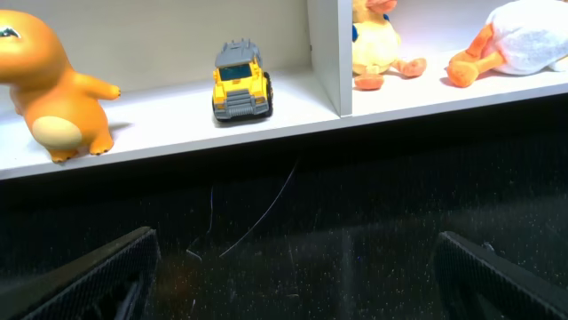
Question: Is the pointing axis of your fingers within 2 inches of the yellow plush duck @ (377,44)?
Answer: no

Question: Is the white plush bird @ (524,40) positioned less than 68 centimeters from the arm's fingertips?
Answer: yes

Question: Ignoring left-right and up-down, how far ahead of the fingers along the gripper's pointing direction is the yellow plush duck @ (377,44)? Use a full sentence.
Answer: Measured along the approach axis, the fingertips are short of the yellow plush duck @ (377,44) by 30.6 centimeters.

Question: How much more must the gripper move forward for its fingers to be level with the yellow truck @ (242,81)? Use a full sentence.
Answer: The gripper's remaining advance to be level with the yellow truck @ (242,81) is 22.7 centimeters.

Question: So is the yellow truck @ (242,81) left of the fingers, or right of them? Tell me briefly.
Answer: Measured against the claw, the yellow truck @ (242,81) lies left.

